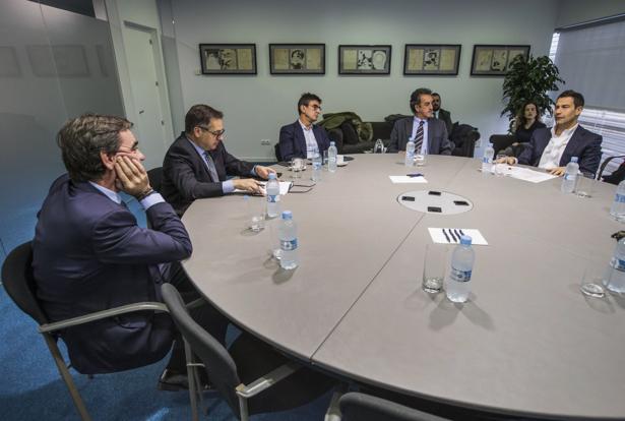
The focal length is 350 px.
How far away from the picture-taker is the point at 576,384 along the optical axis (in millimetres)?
887

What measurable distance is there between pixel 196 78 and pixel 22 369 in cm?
523

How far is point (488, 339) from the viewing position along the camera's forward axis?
41.2 inches

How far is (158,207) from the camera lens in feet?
5.17

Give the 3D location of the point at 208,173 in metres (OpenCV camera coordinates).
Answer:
(-0.73, -0.26, 2.47)

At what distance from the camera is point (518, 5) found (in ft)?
18.4

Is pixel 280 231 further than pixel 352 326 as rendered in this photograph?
Yes

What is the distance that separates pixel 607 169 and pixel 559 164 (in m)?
2.32

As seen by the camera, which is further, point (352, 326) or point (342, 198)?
point (342, 198)

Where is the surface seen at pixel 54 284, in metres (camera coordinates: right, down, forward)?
(-0.96, 0.27, 1.32)

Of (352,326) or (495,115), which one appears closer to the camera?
(352,326)

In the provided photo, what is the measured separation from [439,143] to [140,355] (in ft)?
11.3

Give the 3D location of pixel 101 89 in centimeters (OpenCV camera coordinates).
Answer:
(-240, -137, 401)

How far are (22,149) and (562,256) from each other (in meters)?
3.73

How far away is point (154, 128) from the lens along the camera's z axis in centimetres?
554

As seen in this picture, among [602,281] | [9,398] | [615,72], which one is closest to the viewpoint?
[602,281]

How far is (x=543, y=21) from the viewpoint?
18.6 feet

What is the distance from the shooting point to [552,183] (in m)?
2.60

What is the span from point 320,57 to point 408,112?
5.90 ft

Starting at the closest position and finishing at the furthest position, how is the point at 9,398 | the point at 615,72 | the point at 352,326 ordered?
the point at 352,326
the point at 9,398
the point at 615,72

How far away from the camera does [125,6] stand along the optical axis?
4.54m

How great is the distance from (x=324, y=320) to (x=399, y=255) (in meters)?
0.56

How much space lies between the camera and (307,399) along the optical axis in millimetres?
1203
